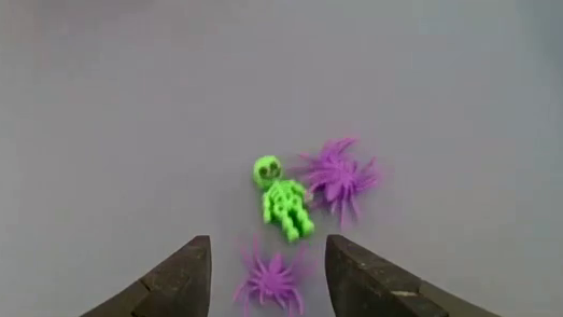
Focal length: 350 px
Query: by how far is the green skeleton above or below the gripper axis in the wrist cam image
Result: up by 0.7 centimeters
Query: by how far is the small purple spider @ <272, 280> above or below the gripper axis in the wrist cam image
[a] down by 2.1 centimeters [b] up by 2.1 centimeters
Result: a
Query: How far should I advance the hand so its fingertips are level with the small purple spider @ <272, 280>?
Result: 1.7 centimeters
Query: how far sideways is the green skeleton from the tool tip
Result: right by 0.6 centimeters
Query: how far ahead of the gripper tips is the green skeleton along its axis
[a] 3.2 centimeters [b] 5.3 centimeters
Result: a
